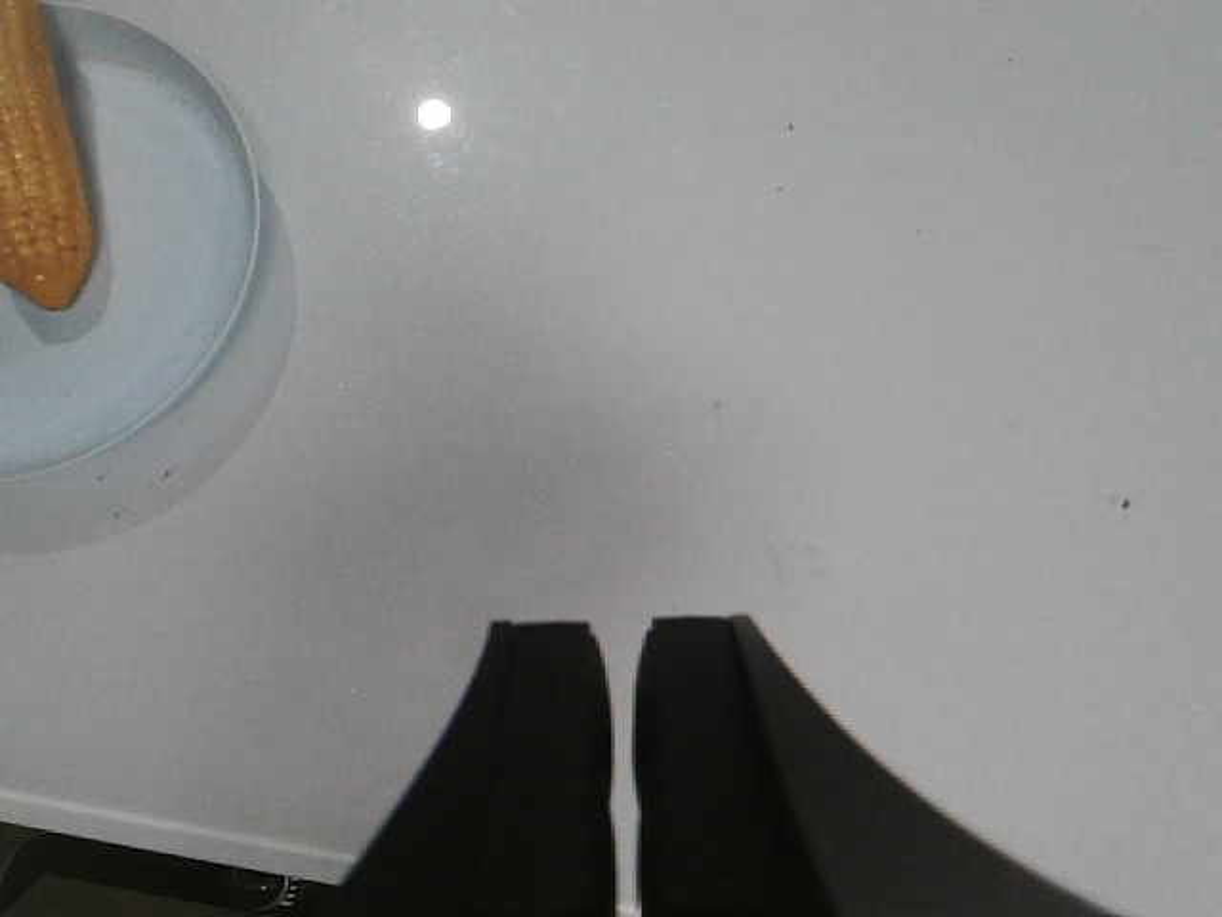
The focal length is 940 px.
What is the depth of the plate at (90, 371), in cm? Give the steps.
True span: about 16.0 cm
Edge pixels: (101, 449), (164, 44)
Span in the image = sqrt((164 - 101)^2 + (449 - 44)^2) = 410 px
Distance from the camera = focal length * true span / span in the image = 940 * 16.0 / 410 = 36.7 cm
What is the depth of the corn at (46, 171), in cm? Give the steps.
True span: about 9.6 cm
Edge pixels: (46, 41), (46, 308)
Span in the image = 308 - 41 = 267 px
Distance from the camera = focal length * true span / span in the image = 940 * 9.6 / 267 = 33.8 cm
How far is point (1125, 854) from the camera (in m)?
0.316
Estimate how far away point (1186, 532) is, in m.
0.340
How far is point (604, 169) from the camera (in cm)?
36.8
